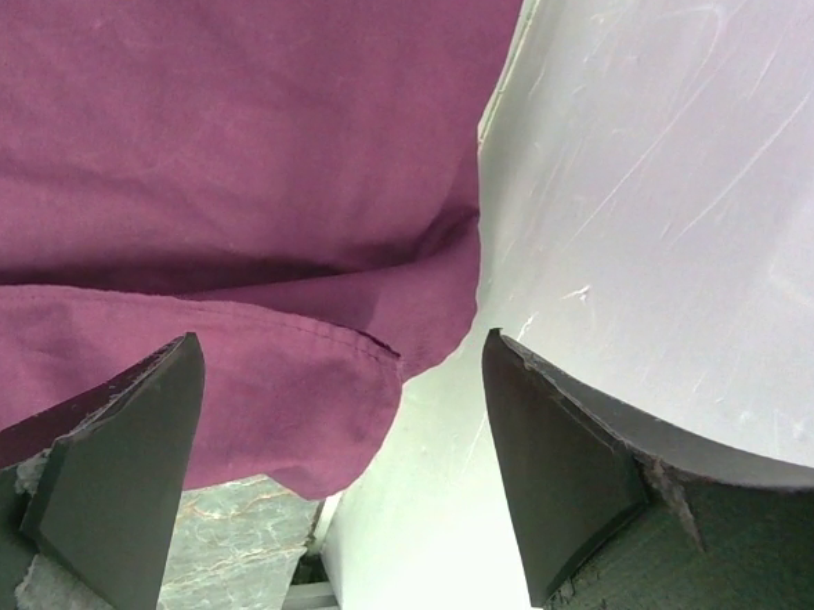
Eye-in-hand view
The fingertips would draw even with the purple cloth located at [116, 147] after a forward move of 8.8 cm.
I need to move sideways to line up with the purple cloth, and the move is 8.0 cm to the left.
